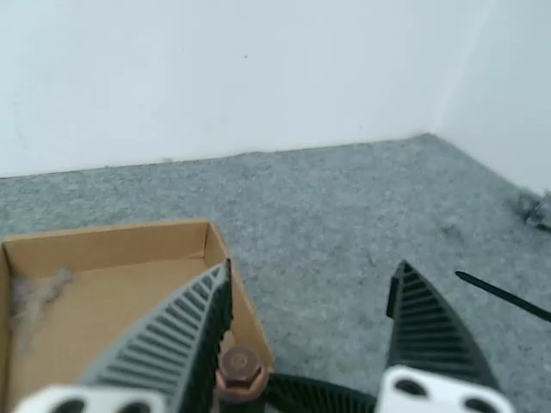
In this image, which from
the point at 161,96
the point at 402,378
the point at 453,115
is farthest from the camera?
the point at 453,115

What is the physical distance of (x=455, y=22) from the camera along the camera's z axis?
488mm

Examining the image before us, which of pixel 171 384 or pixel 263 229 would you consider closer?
pixel 171 384

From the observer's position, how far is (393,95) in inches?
20.55

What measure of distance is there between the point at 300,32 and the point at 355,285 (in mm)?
266

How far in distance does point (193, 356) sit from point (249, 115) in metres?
0.388

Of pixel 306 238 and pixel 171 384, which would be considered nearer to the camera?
pixel 171 384

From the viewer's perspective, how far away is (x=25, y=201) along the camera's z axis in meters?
0.330

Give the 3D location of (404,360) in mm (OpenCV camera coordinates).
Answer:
(26, 30, 79)

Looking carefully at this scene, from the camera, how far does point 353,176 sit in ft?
1.422

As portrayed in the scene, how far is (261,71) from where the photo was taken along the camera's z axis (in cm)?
41.5

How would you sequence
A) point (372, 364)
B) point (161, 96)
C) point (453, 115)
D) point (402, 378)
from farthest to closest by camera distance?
point (453, 115), point (161, 96), point (372, 364), point (402, 378)

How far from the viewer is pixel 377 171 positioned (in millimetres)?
447

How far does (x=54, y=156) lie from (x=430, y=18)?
44.6 centimetres

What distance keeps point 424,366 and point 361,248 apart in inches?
11.04

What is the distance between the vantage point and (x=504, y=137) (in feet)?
1.731

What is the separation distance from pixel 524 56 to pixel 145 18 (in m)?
0.448

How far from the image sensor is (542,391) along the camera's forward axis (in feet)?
0.888

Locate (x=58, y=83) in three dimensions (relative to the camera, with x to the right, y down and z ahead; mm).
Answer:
(-188, -112, 339)

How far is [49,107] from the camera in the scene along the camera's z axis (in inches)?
13.71

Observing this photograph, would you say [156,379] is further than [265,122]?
No

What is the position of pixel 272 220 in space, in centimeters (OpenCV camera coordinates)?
(-0.3, 0.8, 36.2)

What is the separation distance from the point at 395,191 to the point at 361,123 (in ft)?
0.472
